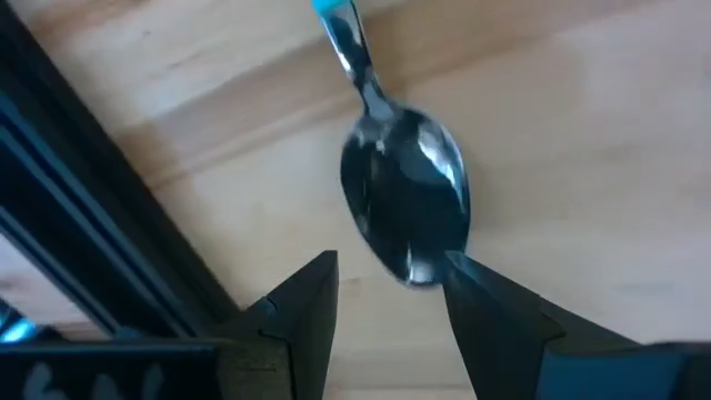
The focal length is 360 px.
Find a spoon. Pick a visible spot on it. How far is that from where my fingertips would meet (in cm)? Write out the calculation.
Where the fingertips would meet: at (392, 266), depth ≈ 11.0 cm
Spoon: at (403, 176), depth ≈ 10.3 cm
Forward = object depth - fingertip depth = 10.3 - 11.0 = -0.7 cm
Right of the fingertips ≈ 0.3 cm
Down from the fingertips ≈ -2.7 cm
Distance = √(forward² + right² + down²) = √((-0.7)² + 0.3² + (-2.7)²) = 2.8 cm
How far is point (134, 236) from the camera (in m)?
0.151
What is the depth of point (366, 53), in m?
0.099
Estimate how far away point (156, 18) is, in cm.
11.2
